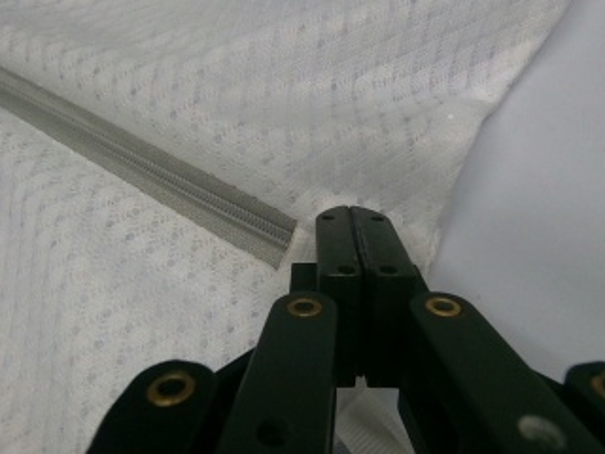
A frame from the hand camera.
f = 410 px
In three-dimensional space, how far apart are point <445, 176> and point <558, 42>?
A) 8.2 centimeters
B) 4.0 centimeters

A) 8.2 centimeters

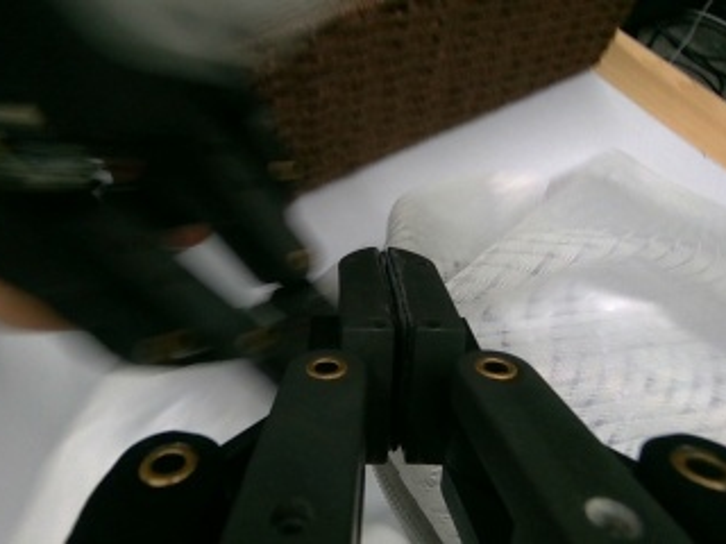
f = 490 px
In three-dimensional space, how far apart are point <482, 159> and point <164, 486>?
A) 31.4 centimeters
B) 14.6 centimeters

A) 31.4 centimeters

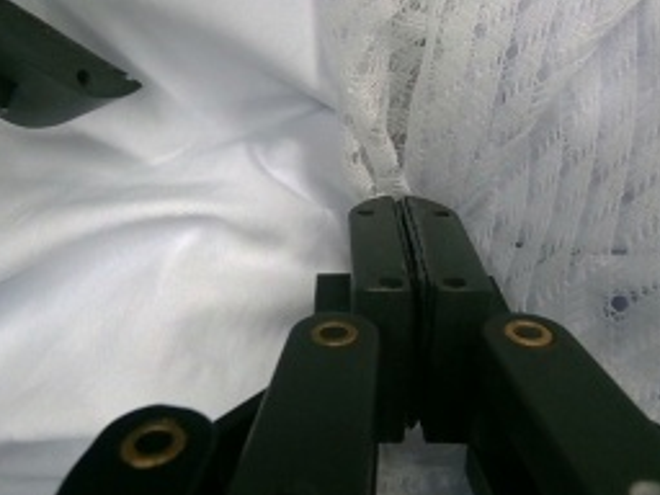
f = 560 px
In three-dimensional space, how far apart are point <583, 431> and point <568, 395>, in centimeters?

0.6 centimeters

